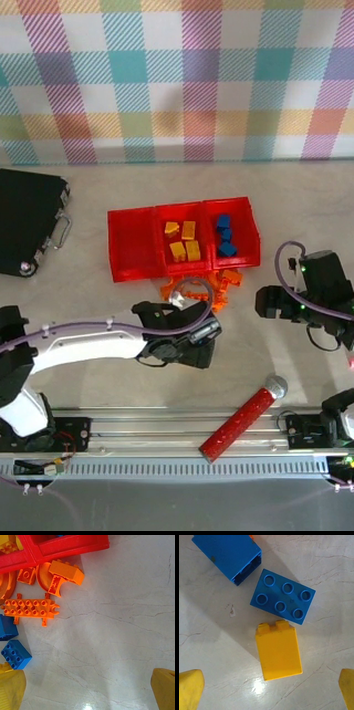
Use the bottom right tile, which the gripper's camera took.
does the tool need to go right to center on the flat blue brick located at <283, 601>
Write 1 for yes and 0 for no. 1
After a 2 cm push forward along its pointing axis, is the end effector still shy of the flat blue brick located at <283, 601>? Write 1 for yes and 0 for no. 1
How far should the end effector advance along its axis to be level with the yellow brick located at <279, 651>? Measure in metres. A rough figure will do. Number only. 0.02
